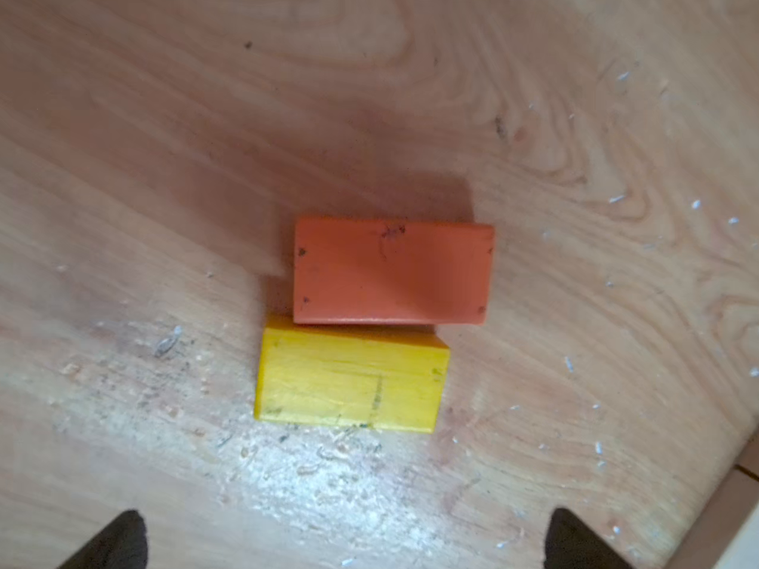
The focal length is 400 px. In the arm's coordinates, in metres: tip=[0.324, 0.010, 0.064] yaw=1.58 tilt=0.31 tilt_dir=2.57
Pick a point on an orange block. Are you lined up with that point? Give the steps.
Orange block: pixel (375, 271)
Where the gripper would land: (321, 425)
Error right in the picture ≈ 0.015 m
Error up in the picture ≈ 0.053 m
Picture right, in the arm's axes = (cos(yaw), sin(yaw)) = (cos(1.58), sin(1.58)) = (-0.009, 1.000)
Picture up, in the arm's axes = (-sin(yaw), cos(yaw)) = (-1.000, -0.009)
Move = error right * picture right + error up * picture up = 0.015 * (-0.009, 1.000) + 0.053 * (-1.000, -0.009) = (-0.053, 0.015) m
Target = tip + move = (0.324, 0.010) + (-0.053, 0.015) = (0.271, 0.025) m
Distance to move = sqrt((-0.053)^2 + 0.015^2) = 0.055 m
Lined up (within 0.02 m)? 0.055 >= 0.02, so no
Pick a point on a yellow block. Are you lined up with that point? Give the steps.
Yellow block: pixel (335, 376)
Where the gripper would land: (321, 425)
Error right in the picture ≈ 0.004 m
Error up in the picture ≈ 0.023 m
Picture right, in the arm's axes = (cos(yaw), sin(yaw)) = (cos(1.58), sin(1.58)) = (-0.009, 1.000)
Picture up, in the arm's axes = (-sin(yaw), cos(yaw)) = (-1.000, -0.009)
Move = error right * picture right + error up * picture up = 0.004 * (-0.009, 1.000) + 0.023 * (-1.000, -0.009) = (-0.023, 0.004) m
Target = tip + move = (0.324, 0.010) + (-0.023, 0.004) = (0.301, 0.014) m
Distance to move = sqrt((-0.023)^2 + 0.004^2) = 0.023 m
Lined up (within 0.02 m)? 0.023 >= 0.02, so no
